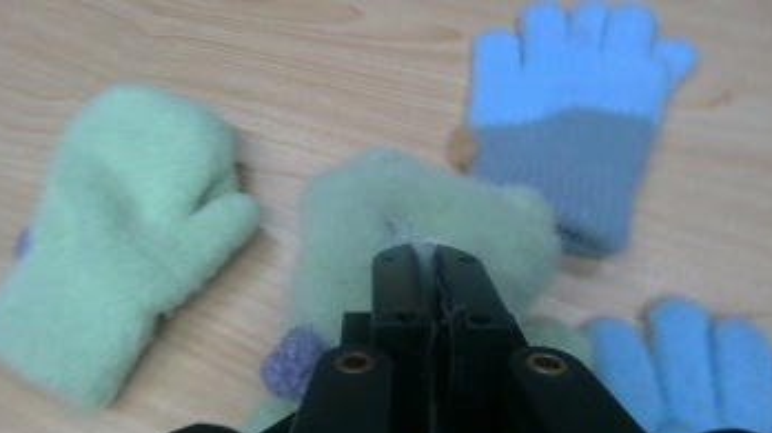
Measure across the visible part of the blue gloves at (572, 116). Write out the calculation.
True span ≈ 7.6 cm
Endpoints: (469, 77), (652, 146)
Span in the image = √((652 − 469)² + (146 − 77)²) = 196 px
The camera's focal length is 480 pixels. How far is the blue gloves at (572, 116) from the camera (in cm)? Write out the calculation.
Depth = focal length × true span / span in the image = 480 × 7.6 / 196 = 18.6 cm
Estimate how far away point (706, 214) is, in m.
0.176
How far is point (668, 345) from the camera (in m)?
0.149
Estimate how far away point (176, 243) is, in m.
0.162
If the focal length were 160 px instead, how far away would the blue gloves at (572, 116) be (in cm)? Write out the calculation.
Depth = focal length × true span / span in the image = 160 × 7.6 / 196 = 6.2 cm
